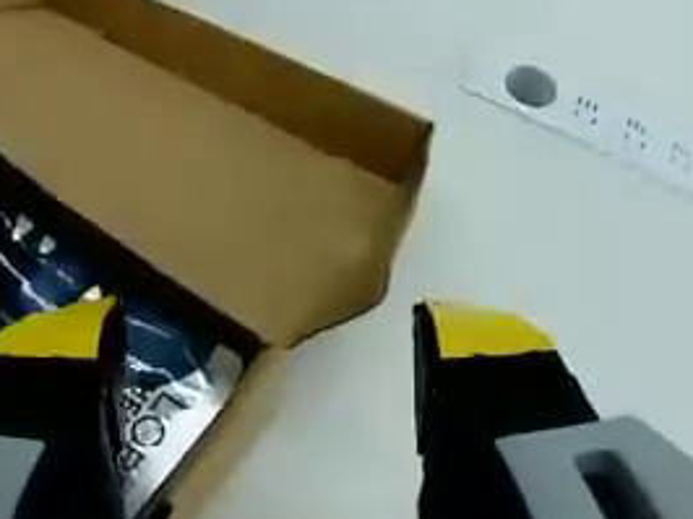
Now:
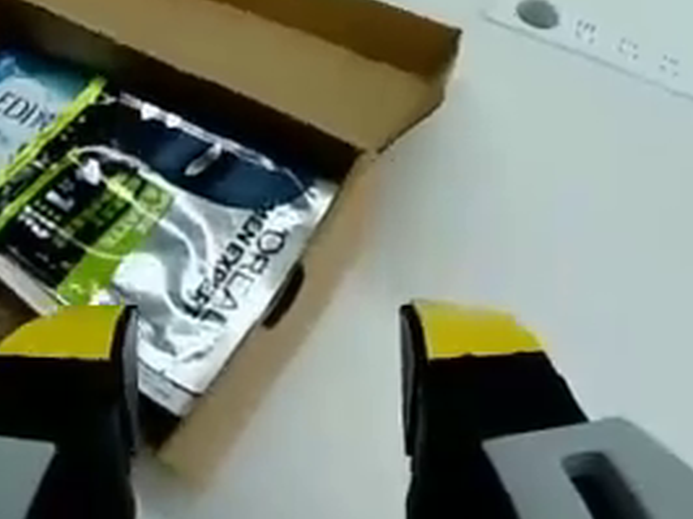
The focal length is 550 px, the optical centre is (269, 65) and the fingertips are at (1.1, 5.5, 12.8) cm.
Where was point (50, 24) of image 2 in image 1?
out of view
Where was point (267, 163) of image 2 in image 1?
[155, 322]
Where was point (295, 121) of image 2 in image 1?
[186, 291]
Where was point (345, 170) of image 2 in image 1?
[249, 354]
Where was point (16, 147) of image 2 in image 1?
out of view
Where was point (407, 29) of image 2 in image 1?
[371, 121]
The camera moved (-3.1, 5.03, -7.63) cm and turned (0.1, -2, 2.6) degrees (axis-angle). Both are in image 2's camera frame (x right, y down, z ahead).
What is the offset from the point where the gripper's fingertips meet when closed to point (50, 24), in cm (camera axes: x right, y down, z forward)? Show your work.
Match in image 1: out of view, so can't triangulate
Depth by eye: about 32.9 cm
Right of the camera: about -13.9 cm
Down from the camera: about -2.6 cm
From the fingertips = (right, down, depth) - fingertips = (-13.9, -2.6, 32.9) - (1.1, 5.5, 12.8) = (-15.0, -8.1, 20.1) cm
Is that point where the fingertips would close? no
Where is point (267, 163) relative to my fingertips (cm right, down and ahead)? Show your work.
Match in image 1: (155, 322)
Lens distortion: too large to triangulate
Depth by eye: about 26.5 cm
Right of the camera = (x - centre x) * depth / focal length = (267 - 269) * 26.5 / 550 = -0.1 cm
Down from the camera = (y - centre y) * depth / focal length = (163 - 65) * 26.5 / 550 = 4.7 cm
From the fingertips = (right, down, depth) - fingertips = (-0.1, 4.7, 26.5) - (1.1, 5.5, 12.8) = (-1.2, -0.8, 13.7) cm
Is that point where the fingertips would close? no
